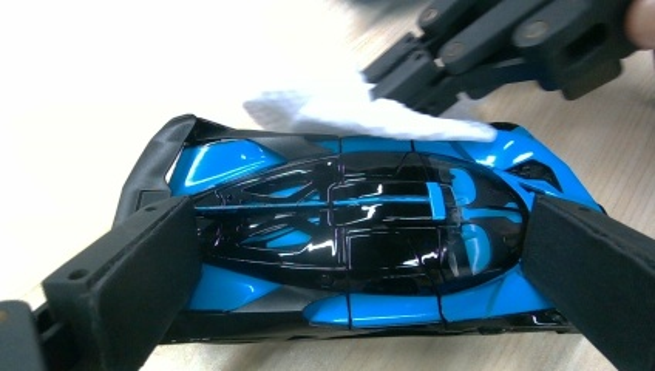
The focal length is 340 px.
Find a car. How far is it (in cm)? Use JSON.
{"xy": [362, 228], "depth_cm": 8.5}
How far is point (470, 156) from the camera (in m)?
0.102
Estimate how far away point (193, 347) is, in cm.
10.9
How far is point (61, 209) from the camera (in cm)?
13.3
